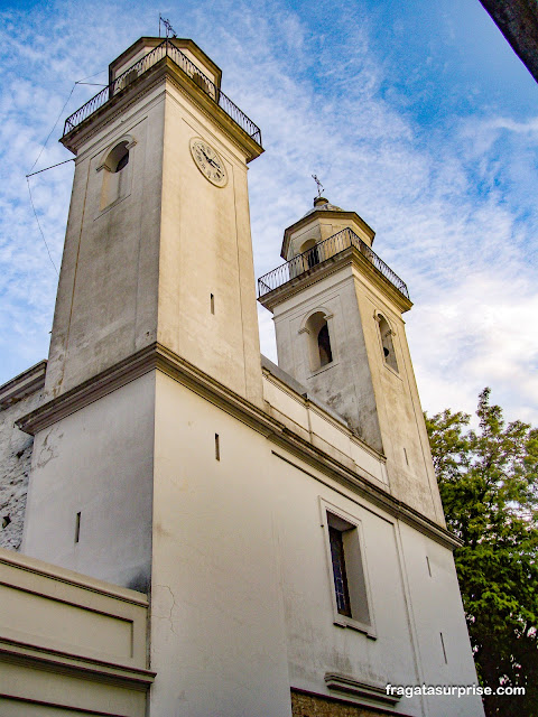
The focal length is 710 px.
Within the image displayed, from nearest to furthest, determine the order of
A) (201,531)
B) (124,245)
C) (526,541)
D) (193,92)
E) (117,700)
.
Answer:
(117,700), (201,531), (124,245), (193,92), (526,541)

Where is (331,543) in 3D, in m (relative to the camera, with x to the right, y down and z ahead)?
(1.27, 3.80, 14.59)

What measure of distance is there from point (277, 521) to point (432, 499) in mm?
7843

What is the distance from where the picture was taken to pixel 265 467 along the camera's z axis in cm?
1252

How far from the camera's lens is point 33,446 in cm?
1243

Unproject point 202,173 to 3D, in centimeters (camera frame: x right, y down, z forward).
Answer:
(-144, -402, 1542)

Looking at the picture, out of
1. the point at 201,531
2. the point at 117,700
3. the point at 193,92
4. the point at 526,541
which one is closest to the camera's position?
the point at 117,700

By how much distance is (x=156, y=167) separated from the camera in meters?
14.3

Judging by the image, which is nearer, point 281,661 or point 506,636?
point 281,661

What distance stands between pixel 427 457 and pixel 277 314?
644 cm

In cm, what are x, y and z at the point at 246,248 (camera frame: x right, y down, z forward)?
(-51, -243, 1569)

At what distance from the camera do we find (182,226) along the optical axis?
13828 mm

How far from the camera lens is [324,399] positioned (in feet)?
64.1

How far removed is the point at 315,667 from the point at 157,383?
5.33m

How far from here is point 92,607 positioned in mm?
8328

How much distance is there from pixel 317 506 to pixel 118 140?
909 centimetres

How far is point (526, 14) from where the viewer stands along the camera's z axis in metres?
4.21

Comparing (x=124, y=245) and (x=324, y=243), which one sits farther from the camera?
(x=324, y=243)

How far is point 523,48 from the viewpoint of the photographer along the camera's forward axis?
168 inches

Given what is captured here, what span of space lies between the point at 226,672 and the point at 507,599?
12158 mm

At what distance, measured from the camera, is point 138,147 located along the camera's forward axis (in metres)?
15.2

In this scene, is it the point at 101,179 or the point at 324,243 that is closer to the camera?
the point at 101,179

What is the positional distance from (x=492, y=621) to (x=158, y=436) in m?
13.8
